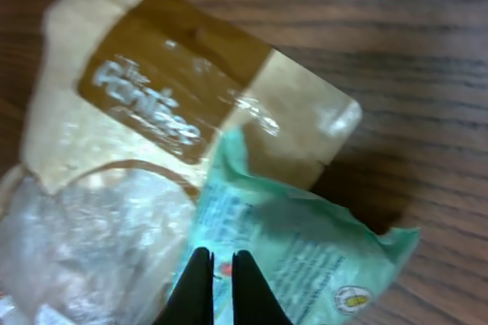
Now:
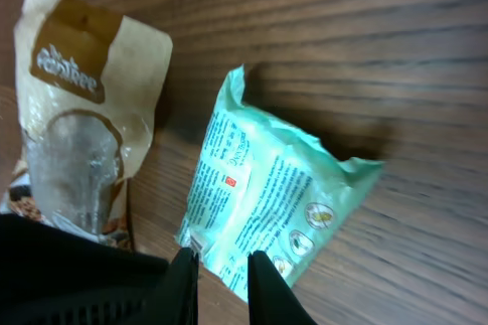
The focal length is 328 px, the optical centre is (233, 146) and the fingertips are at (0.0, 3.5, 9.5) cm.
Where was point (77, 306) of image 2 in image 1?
out of view
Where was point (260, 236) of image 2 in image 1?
out of view
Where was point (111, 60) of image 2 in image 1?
[241, 109]
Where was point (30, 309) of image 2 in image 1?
out of view
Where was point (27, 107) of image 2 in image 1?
[52, 139]
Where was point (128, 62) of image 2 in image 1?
[272, 119]
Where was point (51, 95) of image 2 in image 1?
[105, 131]
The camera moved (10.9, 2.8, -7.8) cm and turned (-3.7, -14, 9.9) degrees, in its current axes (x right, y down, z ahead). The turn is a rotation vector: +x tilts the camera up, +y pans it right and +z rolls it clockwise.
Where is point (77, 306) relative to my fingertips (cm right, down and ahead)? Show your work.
Match in image 1: out of view, so can't triangulate
Depth ≈ 12.7 cm
Right of the camera = (x - centre x) × depth / focal length = (77 - 233) × 12.7 / 328 = -6.0 cm
Down from the camera = (y - centre y) × depth / focal length = (306 - 146) × 12.7 / 328 = 6.2 cm
From the fingertips = (right, down, depth) - fingertips = (-6.0, 6.2, 12.7) - (0.0, 3.5, 9.5) = (-6.0, 2.7, 3.2) cm
Is that point where the fingertips would close? no
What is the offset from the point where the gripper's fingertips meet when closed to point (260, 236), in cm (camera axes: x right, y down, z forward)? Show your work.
Match in image 1: out of view, so can't triangulate
Depth ≈ 15.5 cm
Right of the camera = (x - centre x) × depth / focal length = (260 - 233) × 15.5 / 328 = 1.3 cm
Down from the camera = (y - centre y) × depth / focal length = (236 - 146) × 15.5 / 328 = 4.3 cm
From the fingertips = (right, down, depth) - fingertips = (1.3, 4.3, 15.5) - (0.0, 3.5, 9.5) = (1.3, 0.8, 6.0) cm
Is that point where the fingertips would close? no
